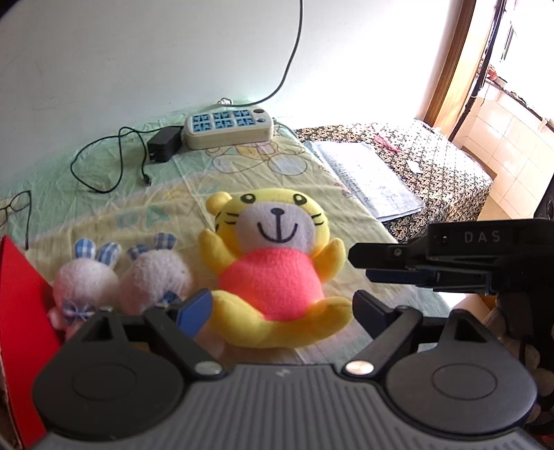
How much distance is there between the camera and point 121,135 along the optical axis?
0.457 metres

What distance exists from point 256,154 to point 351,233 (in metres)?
0.221

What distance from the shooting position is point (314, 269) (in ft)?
0.797

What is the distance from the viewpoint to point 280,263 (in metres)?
0.221

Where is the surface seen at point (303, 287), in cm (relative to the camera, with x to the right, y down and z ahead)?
(1.6, 4.9, 21.6)

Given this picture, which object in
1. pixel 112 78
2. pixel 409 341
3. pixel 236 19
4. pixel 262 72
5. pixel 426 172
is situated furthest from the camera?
pixel 426 172

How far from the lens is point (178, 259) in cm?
21.8

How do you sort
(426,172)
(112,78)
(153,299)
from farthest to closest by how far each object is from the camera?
(426,172) > (112,78) > (153,299)

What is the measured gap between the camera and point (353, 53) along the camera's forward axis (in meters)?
0.645

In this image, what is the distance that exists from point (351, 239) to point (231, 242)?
173mm

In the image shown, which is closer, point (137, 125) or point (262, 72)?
point (137, 125)

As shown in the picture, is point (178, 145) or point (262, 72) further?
point (262, 72)

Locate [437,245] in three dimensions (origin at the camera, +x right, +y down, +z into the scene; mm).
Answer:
(79, 8, 117)

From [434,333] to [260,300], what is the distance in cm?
14.3

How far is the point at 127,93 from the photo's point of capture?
1.412 feet

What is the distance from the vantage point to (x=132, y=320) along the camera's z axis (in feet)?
0.272

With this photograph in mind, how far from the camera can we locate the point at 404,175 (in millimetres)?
688

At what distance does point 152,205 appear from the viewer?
0.337m

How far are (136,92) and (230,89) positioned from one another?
0.232 meters

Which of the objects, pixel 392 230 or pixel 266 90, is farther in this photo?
pixel 266 90

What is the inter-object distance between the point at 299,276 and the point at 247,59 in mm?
557

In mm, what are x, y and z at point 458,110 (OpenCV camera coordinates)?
(952, -657, 1066)

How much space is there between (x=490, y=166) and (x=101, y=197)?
2.730 metres
